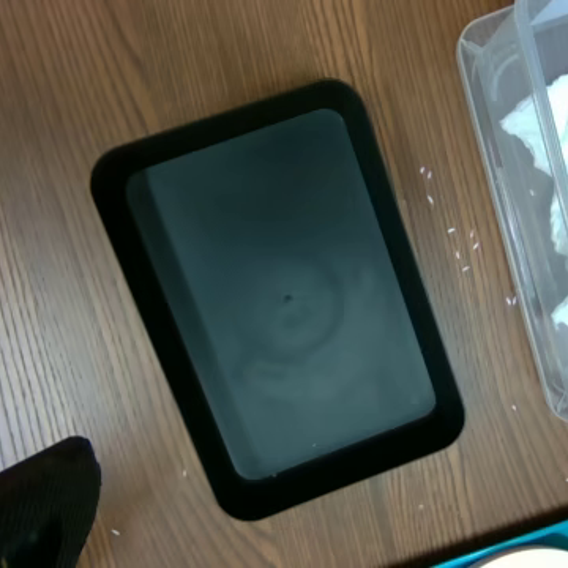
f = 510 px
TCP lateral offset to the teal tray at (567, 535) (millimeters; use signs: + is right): 187
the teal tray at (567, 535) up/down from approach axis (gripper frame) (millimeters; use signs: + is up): -305
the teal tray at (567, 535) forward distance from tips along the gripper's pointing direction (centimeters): 22
